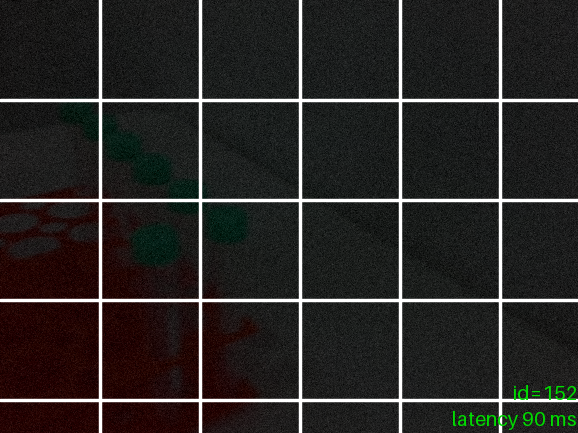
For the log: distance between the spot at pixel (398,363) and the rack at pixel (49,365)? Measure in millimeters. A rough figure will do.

The distance is about 199 mm.

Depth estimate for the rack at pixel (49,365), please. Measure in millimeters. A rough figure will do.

330 mm, roughly.

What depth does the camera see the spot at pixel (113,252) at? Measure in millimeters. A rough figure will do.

415 mm from the camera.

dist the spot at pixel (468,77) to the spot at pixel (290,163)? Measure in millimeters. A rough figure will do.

Looks like 224 mm.

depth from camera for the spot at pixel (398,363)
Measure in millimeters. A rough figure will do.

It's 406 mm away.

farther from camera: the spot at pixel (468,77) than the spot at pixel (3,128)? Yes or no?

No

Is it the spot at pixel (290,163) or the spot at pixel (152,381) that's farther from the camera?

The more distant is the spot at pixel (290,163).

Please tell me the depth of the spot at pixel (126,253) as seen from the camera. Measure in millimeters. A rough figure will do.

Somewhere near 411 mm.

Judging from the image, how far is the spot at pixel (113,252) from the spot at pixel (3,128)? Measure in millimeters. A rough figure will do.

That's roughly 924 mm.

